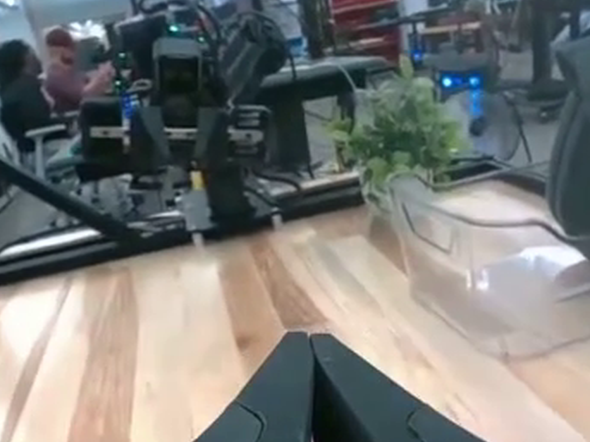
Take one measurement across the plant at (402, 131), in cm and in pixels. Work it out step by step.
Real size: about 12.0 cm
Endpoints: (353, 165), (441, 105)
Apparent size = sqrt((441 - 353)^2 + (165 - 105)^2) = 107 px
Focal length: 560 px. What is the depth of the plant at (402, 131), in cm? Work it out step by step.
Distance = focal length * real size / apparent size = 560 * 12.0 / 107 = 62.8 cm
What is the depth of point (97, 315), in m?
0.589
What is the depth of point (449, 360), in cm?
40.3
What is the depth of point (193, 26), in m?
0.667
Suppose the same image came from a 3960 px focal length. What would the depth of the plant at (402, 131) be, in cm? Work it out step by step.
Distance = focal length * real size / apparent size = 3960 * 12.0 / 107 = 444.1 cm
